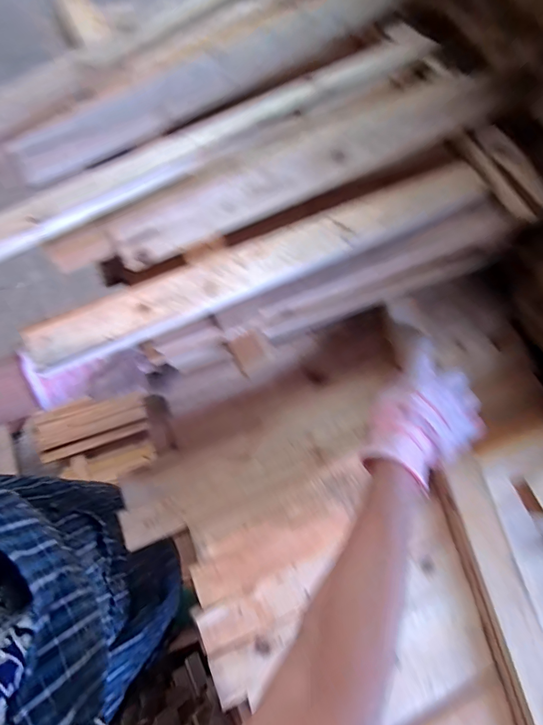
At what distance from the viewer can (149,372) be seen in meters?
0.466

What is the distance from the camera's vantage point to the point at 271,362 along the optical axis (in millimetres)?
488

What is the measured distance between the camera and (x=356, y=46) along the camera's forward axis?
458mm

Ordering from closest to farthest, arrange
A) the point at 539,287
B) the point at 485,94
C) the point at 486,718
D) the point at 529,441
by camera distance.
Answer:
the point at 486,718 → the point at 485,94 → the point at 529,441 → the point at 539,287

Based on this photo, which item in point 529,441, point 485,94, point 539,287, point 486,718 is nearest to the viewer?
point 486,718

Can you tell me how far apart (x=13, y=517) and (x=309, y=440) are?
298 millimetres

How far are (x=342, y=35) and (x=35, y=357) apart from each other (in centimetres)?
48.6

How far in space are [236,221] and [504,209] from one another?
31.8 centimetres

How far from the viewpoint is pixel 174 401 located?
470 mm

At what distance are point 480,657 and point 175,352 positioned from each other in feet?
1.426

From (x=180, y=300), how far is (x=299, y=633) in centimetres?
28.9

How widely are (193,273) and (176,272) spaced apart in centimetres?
1.6

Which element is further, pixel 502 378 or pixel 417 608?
pixel 502 378

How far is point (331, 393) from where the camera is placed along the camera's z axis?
0.485 meters

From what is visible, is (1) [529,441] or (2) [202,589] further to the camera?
(1) [529,441]

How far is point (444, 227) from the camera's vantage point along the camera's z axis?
42.3 centimetres

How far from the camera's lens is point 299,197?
0.385 meters

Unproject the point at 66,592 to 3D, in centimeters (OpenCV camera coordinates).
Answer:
(-15.8, 17.6, 29.2)

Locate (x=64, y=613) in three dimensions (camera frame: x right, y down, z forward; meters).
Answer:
(-0.149, 0.181, 0.273)

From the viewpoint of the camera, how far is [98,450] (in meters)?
1.286

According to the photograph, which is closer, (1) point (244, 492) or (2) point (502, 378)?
(1) point (244, 492)

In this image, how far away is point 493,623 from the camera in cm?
38.2

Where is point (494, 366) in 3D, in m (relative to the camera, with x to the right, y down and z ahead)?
(0.297, 0.006, 0.507)
